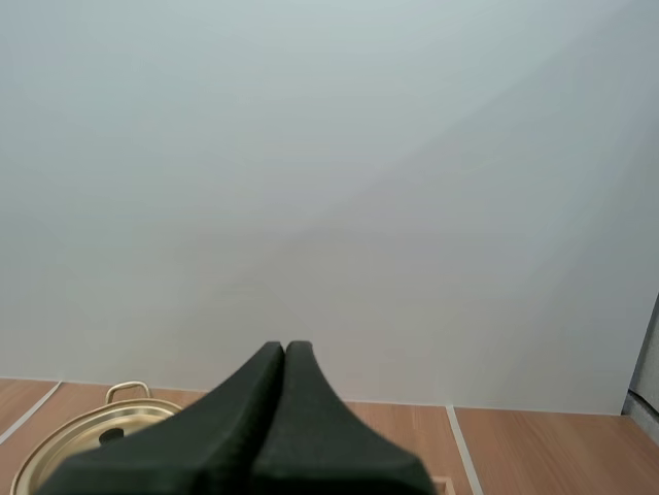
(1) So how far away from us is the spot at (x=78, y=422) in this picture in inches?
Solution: Depth: 17.9in.
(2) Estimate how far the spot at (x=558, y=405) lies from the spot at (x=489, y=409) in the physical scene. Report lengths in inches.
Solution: About 4.1in.
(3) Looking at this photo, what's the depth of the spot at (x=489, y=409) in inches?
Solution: Estimated at 23.7in.
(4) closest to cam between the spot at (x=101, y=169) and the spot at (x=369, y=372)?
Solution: The spot at (x=101, y=169), by the look of it.
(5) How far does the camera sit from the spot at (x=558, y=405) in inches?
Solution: Estimated at 23.6in.
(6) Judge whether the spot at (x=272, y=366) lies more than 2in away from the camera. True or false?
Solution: True
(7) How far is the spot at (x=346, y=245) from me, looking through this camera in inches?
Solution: I'd estimate 21.0in.
